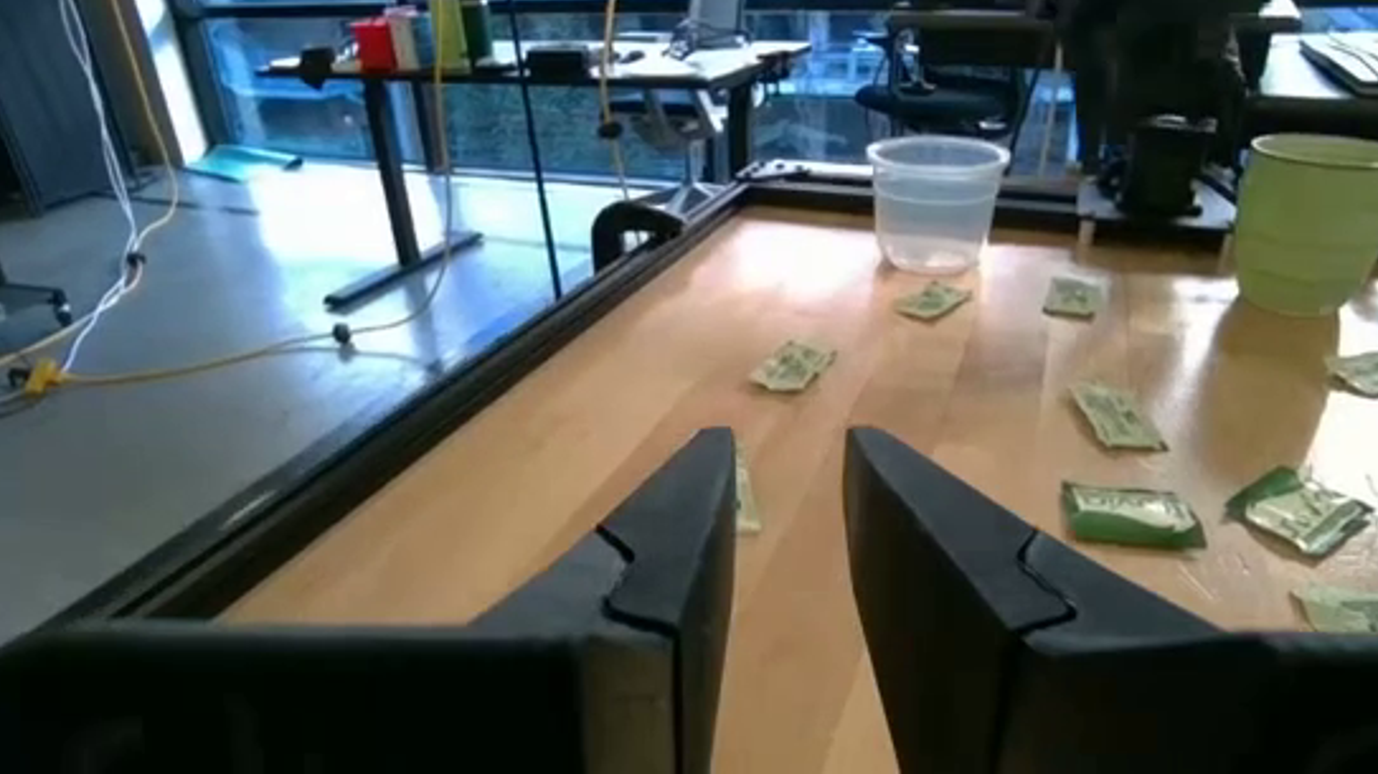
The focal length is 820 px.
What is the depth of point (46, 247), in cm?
366.4
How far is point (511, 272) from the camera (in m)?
3.192
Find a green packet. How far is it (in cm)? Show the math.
Position in the image: (1112, 516)
Edges: (1066, 511), (1200, 522)
Size in the image = √((1200 − 1066)² + (522 − 511)²) = 134 px
Physical size ≈ 5.5 cm
Depth = focal length × physical size ÷ size in the image = 820 × 5.5 ÷ 134 = 33.7 cm
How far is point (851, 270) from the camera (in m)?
0.644
